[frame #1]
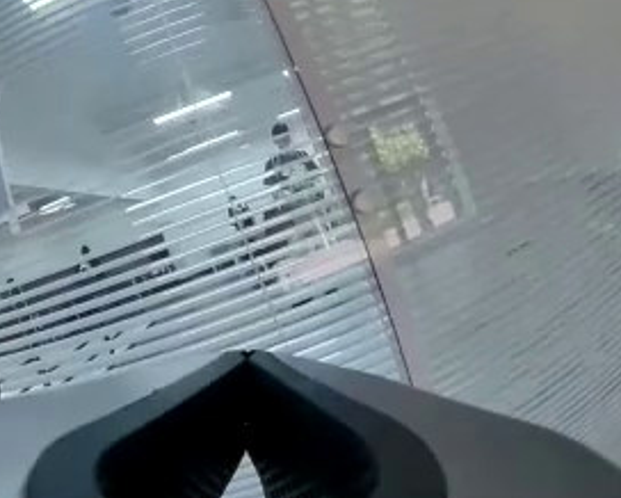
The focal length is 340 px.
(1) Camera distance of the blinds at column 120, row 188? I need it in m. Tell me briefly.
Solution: Maybe 0.407 metres.
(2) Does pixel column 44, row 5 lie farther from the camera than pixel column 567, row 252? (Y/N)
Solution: N
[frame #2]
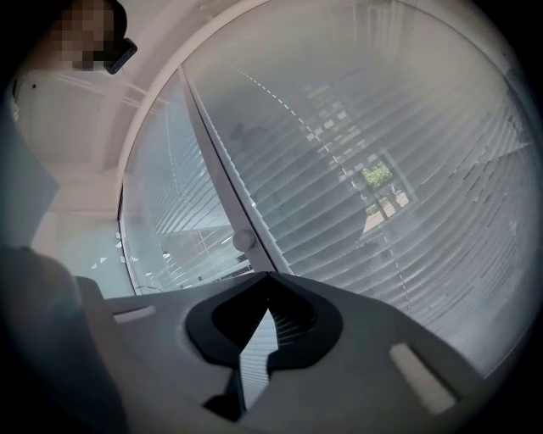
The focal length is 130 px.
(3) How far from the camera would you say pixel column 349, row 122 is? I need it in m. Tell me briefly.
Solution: Approximately 0.117 metres.
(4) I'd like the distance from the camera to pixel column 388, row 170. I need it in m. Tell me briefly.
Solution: 0.104 metres from the camera.
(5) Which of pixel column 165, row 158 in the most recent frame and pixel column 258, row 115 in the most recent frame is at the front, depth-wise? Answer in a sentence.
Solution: The closer one is pixel column 258, row 115 in the most recent frame.
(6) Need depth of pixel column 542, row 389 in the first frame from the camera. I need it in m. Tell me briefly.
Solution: Approximately 0.540 metres.
